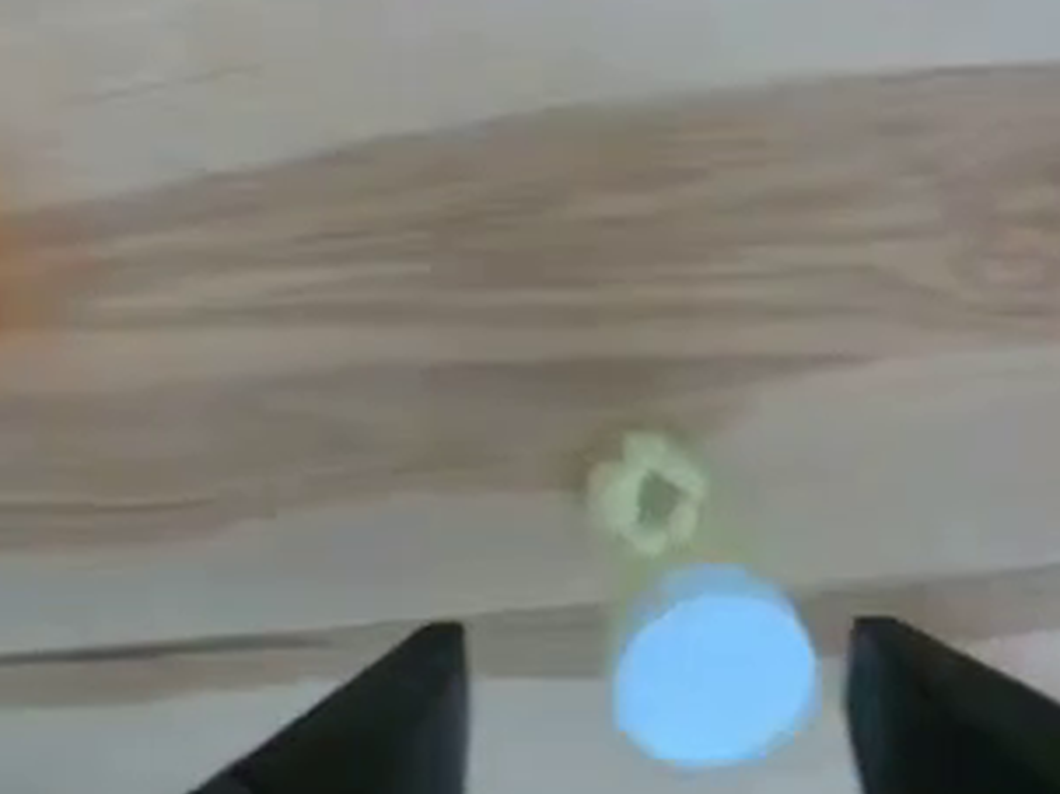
- how wide would u say the large white cap near (718, 652) is
1: 13 millimeters 2: 25 millimeters
- 2
